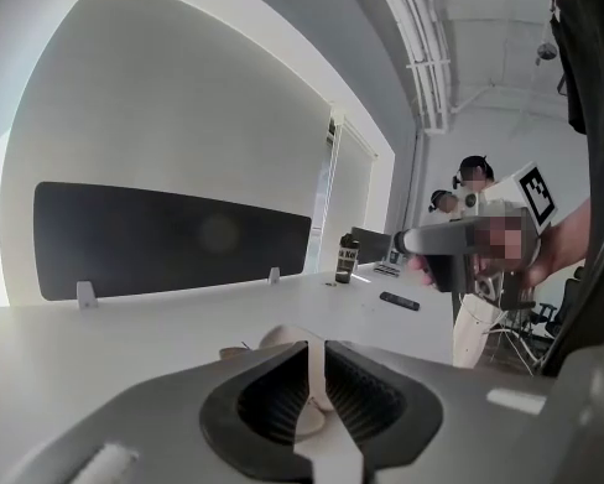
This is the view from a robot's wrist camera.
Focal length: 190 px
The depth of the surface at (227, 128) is 61 centimeters.
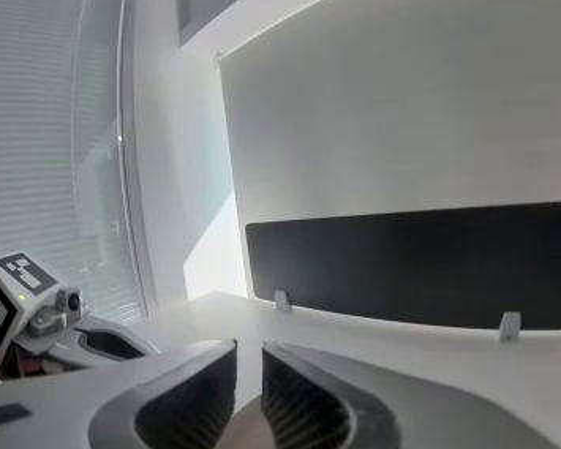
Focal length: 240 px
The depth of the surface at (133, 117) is 66 centimeters.
